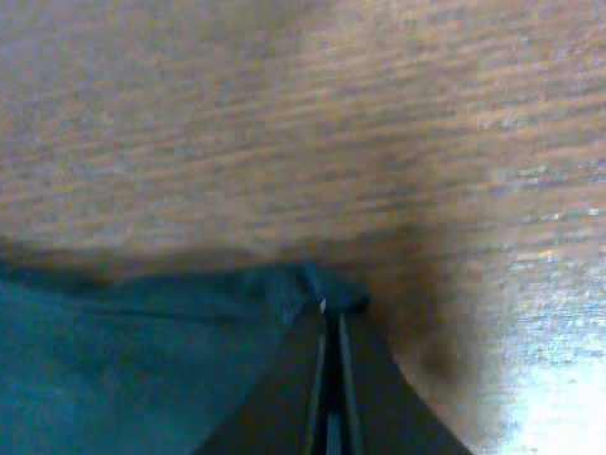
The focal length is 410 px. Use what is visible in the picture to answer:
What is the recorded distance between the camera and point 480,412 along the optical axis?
0.092 meters

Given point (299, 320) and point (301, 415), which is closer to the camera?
point (301, 415)

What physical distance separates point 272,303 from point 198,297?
19 mm

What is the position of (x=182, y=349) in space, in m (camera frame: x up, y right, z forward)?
(-0.031, -0.031, 0.107)

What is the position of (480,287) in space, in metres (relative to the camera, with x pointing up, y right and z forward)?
(-0.014, 0.041, 0.092)

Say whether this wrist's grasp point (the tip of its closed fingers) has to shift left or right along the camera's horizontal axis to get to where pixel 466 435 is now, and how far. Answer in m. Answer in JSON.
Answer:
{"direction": "right", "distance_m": 0.032}

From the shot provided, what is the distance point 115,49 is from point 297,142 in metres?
0.061

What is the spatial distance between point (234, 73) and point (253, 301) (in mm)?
59

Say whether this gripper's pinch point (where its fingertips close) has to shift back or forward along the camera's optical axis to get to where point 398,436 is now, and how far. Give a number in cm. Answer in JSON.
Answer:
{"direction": "back", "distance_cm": 4.5}

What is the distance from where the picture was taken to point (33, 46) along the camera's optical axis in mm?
127

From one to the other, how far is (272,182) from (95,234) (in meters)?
0.055

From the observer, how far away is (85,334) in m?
0.115

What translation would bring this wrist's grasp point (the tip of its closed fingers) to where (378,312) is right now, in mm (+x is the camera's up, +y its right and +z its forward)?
(14, 12, 4)

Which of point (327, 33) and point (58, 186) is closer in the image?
point (327, 33)

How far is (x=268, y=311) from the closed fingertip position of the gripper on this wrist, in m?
0.021

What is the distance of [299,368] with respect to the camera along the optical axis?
0.221 feet

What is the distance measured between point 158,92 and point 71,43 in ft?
0.109

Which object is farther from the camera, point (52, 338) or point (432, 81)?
point (52, 338)

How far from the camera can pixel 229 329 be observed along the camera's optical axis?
10.4 centimetres

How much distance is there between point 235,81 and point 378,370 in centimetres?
8.1

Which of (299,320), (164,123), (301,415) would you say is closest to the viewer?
(301,415)

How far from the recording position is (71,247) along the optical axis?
0.405 feet

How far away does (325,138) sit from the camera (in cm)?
10.2

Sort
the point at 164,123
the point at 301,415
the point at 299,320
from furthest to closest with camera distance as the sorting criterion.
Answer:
1. the point at 164,123
2. the point at 299,320
3. the point at 301,415

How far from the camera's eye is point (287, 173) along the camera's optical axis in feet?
0.345

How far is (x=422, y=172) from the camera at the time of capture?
96 millimetres

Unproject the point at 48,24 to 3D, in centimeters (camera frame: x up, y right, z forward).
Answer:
(6.0, -7.5, 12.6)
